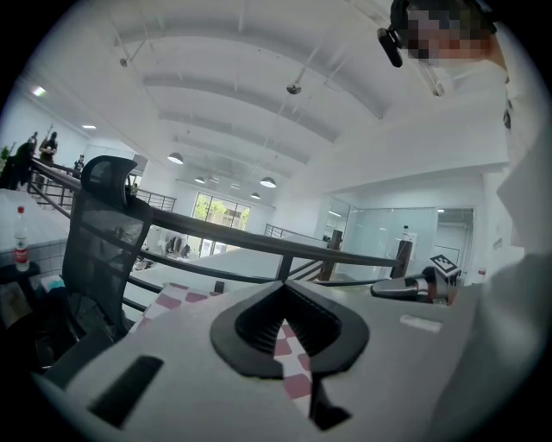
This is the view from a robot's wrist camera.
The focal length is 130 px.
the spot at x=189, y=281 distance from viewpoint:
1.7 m
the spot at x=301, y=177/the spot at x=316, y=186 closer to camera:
The spot at x=316, y=186
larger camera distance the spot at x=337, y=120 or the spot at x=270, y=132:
The spot at x=270, y=132
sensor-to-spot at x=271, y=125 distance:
3.3 m
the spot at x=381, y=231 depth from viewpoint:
3.5 m
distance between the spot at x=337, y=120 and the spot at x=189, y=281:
4.6 m
